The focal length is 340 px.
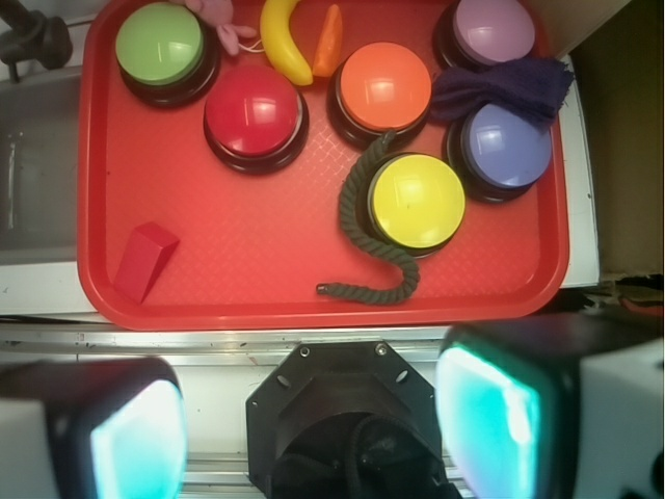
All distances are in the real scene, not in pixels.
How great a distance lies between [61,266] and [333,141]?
0.854 feet

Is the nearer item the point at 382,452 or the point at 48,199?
the point at 382,452

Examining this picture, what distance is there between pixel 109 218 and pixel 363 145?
225 millimetres

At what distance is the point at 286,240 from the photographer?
0.950ft

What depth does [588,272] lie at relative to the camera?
0.981 ft

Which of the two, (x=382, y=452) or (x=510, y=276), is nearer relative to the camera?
(x=382, y=452)

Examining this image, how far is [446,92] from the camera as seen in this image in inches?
10.75

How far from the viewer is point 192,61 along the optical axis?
0.862ft

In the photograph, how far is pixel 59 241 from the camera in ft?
0.947

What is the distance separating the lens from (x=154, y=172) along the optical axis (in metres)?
0.290

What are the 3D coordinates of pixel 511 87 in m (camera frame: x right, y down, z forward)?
(0.147, -0.125, 0.246)

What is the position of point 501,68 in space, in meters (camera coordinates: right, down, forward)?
(0.146, -0.146, 0.256)

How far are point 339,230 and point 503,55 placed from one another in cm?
19.2

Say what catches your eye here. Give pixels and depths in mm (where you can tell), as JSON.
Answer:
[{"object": "yellow button", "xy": [418, 201], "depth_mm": 257}, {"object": "red tray", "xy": [261, 239], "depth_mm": 289}, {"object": "green button", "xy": [159, 44], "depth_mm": 258}, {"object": "dark green twisted rope", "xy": [352, 208]}]

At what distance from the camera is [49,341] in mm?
285

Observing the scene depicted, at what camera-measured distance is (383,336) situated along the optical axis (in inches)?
11.05

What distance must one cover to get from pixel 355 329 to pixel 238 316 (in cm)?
9.6

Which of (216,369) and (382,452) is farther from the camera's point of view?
(216,369)
